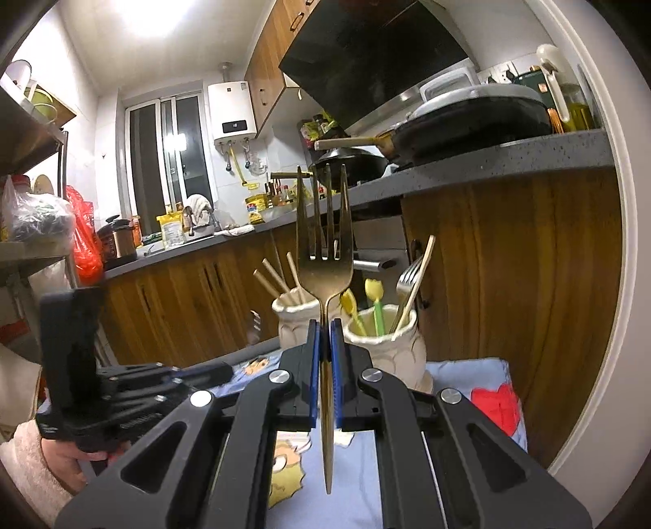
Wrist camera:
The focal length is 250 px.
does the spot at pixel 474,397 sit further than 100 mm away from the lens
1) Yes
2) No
1)
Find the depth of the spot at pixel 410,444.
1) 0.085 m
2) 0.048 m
2)
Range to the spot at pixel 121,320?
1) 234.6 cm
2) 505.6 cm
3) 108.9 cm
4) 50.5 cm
3)
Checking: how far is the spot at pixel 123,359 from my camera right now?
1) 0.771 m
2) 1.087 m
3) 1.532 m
2)
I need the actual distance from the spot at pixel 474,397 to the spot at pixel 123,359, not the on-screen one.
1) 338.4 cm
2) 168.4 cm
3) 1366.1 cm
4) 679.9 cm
2)
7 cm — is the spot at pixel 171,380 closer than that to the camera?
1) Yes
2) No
2)
